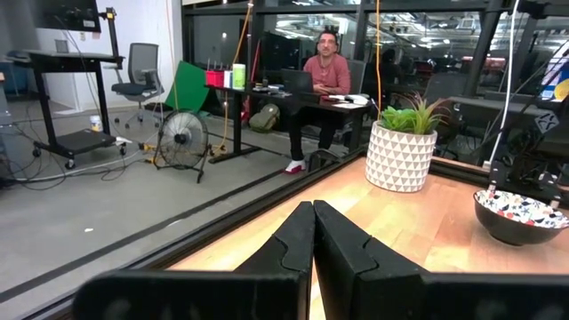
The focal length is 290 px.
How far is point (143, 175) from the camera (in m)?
2.489
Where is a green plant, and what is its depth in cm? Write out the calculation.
Position in the image: (415, 120)
Edges: (384, 110), (441, 118)
Span in the image = √((441 - 384)² + (118 - 110)²) = 58 px
True span ≈ 11.6 cm
Depth = focal length · true span / span in the image = 290 · 11.6 / 58 = 58.0 cm
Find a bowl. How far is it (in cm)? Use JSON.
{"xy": [516, 226], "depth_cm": 40.5}
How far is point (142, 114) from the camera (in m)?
3.773
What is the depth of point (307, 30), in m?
3.432
